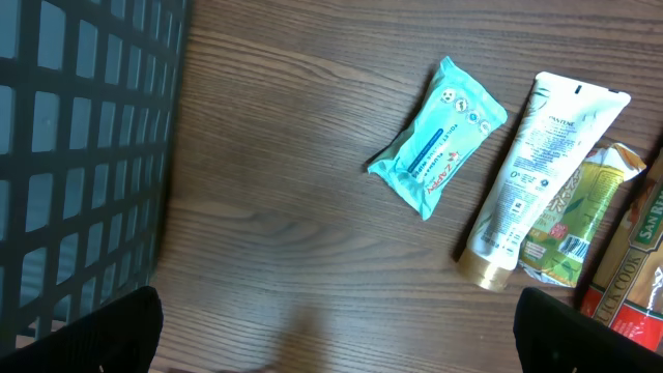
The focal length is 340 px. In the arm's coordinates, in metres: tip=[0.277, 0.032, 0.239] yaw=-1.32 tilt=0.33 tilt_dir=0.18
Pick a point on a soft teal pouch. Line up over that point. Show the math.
Soft teal pouch: pixel (461, 114)
Spot straight below the gripper: (326, 189)
Gap right in the image ~ 0.122 m
Gap up in the image ~ 0.074 m
Image right, in the arm's axes = (cos(yaw), sin(yaw)) = (cos(-1.32), sin(-1.32)) = (0.248, -0.969)
Image up, in the arm's axes = (-sin(yaw), cos(yaw)) = (0.969, 0.248)
Move = gap right * image right + gap up * image up = 0.122 * (0.248, -0.969) + 0.074 * (0.969, 0.248) = (0.102, -0.100) m
Target = tip + move = (0.277, 0.032) + (0.102, -0.100) = (0.379, -0.068) m
Length of the move = sqrt(0.102**2 + (-0.100)**2) = 0.143 m
Already lined up (within 0.02 m)? 0.143 >= 0.02, so no
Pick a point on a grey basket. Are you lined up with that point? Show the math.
Grey basket: pixel (90, 51)
Spot straight below the gripper: (326, 189)
Gap right in the image ~ -0.122 m
Gap up in the image ~ 0.092 m
Image right, in the arm's axes = (cos(yaw), sin(yaw)) = (cos(-1.32), sin(-1.32)) = (0.248, -0.969)
Image up, in the arm's axes = (-sin(yaw), cos(yaw)) = (0.969, 0.248)
Move = gap right * image right + gap up * image up = -0.122 * (0.248, -0.969) + 0.092 * (0.969, 0.248) = (0.059, 0.141) m
Target = tip + move = (0.277, 0.032) + (0.059, 0.141) = (0.336, 0.173) m
Length of the move = sqrt(0.059**2 + 0.141**2) = 0.153 m
Lined up (within 0.02 m)? 0.153 >= 0.02, so no
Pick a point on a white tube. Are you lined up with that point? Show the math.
White tube: pixel (574, 108)
Spot straight below the gripper: (326, 189)
Gap right in the image ~ 0.229 m
Gap up in the image ~ 0.082 m
Image right, in the arm's axes = (cos(yaw), sin(yaw)) = (cos(-1.32), sin(-1.32)) = (0.248, -0.969)
Image up, in the arm's axes = (-sin(yaw), cos(yaw)) = (0.969, 0.248)
Move = gap right * image right + gap up * image up = 0.229 * (0.248, -0.969) + 0.082 * (0.969, 0.248) = (0.136, -0.202) m
Target = tip + move = (0.277, 0.032) + (0.136, -0.202) = (0.413, -0.170) m
Length of the move = sqrt(0.136**2 + (-0.202)**2) = 0.244 m
Lined up (within 0.02 m)? 0.244 >= 0.02, so no
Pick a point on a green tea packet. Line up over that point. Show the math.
Green tea packet: pixel (557, 238)
Spot straight below the gripper: (326, 189)
Gap right in the image ~ 0.211 m
Gap up in the image ~ -0.038 m
Image right, in the arm's axes = (cos(yaw), sin(yaw)) = (cos(-1.32), sin(-1.32)) = (0.248, -0.969)
Image up, in the arm's axes = (-sin(yaw), cos(yaw)) = (0.969, 0.248)
Move = gap right * image right + gap up * image up = 0.211 * (0.248, -0.969) + (-0.038) * (0.969, 0.248) = (0.016, -0.214) m
Target = tip + move = (0.277, 0.032) + (0.016, -0.214) = (0.293, -0.182) m
Length of the move = sqrt(0.016**2 + (-0.214)**2) = 0.215 m
Already lined up (within 0.02 m)? 0.215 >= 0.02, so no
